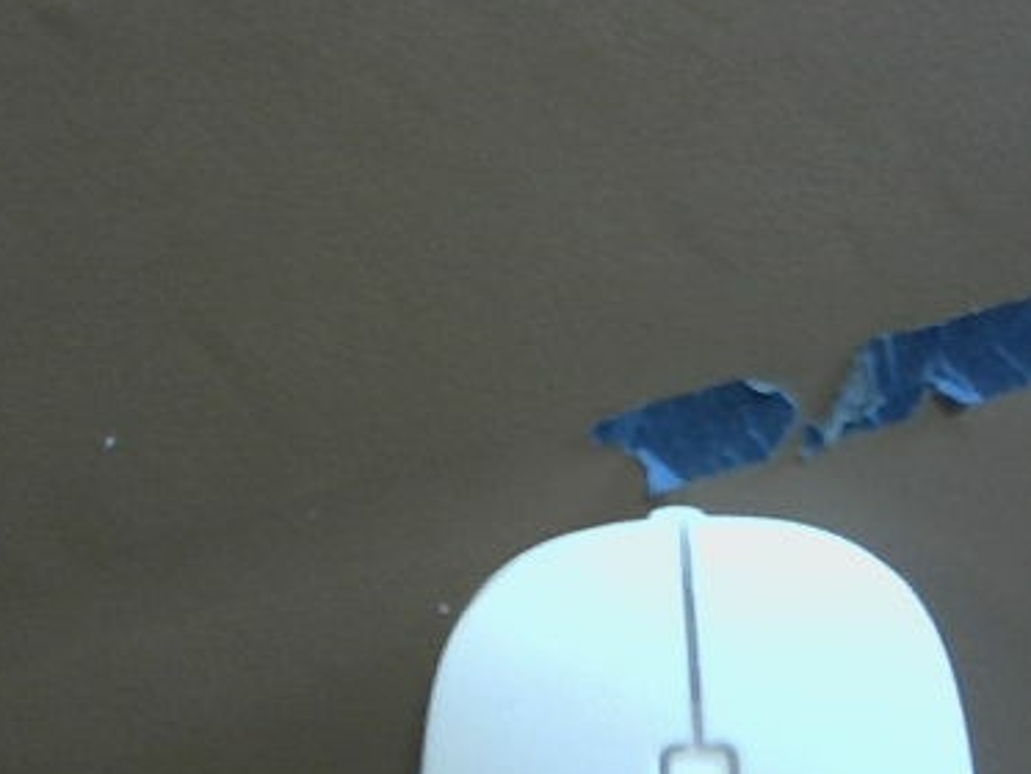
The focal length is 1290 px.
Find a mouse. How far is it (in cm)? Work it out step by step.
Position in the image: (695, 736)
Endpoints: (427, 724), (966, 724)
Apparent size = 966 - 427 = 539 px
Actual size ≈ 5.5 cm
Distance = focal length · actual size / apparent size = 1290 · 5.5 / 539 = 13.2 cm
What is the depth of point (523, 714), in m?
0.129
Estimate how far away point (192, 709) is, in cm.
14.7
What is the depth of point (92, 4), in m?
0.136
